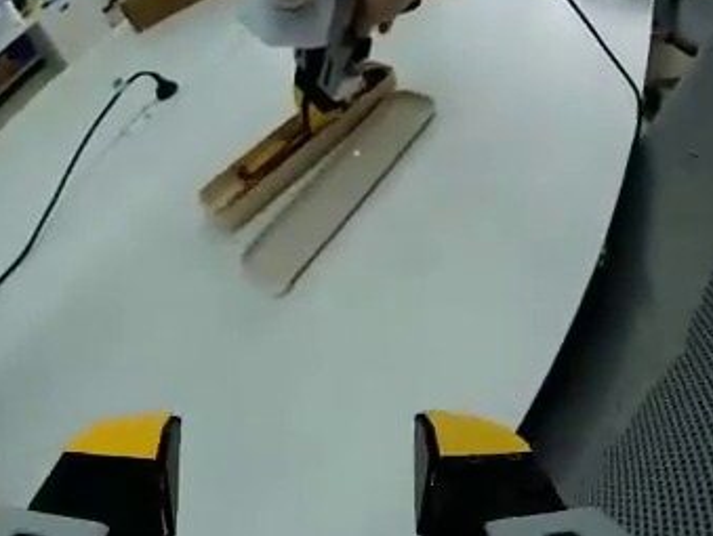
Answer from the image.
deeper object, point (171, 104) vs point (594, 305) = point (171, 104)
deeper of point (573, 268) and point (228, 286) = point (228, 286)
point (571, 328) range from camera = 27 cm
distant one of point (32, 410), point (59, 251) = point (59, 251)
